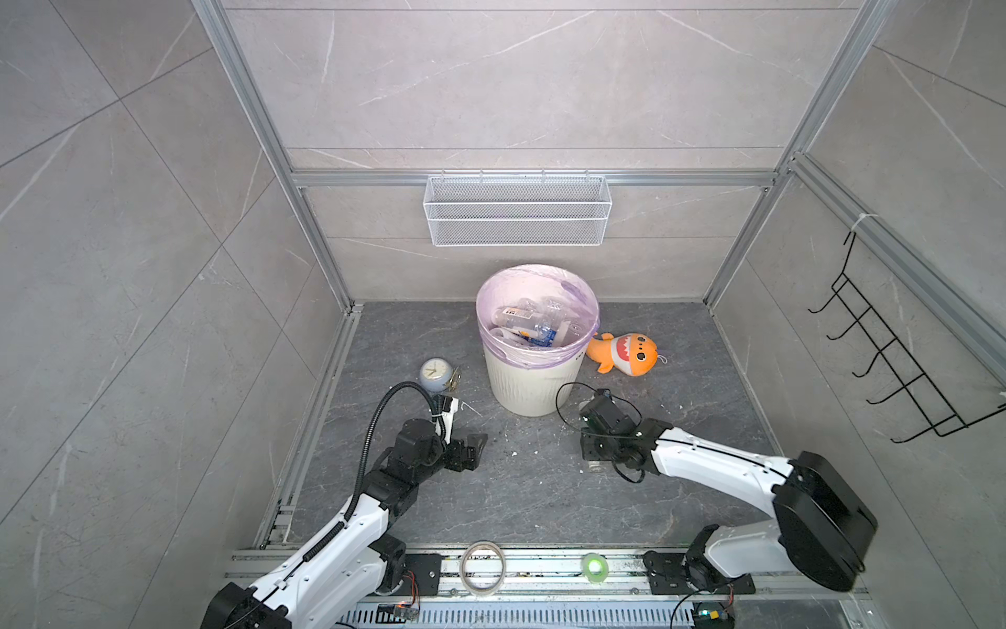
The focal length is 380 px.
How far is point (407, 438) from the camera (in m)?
0.626
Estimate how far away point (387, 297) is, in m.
1.248
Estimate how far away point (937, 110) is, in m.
0.617
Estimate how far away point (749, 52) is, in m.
0.752
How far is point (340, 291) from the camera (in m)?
1.209
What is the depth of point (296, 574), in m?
0.458
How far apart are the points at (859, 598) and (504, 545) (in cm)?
68.9
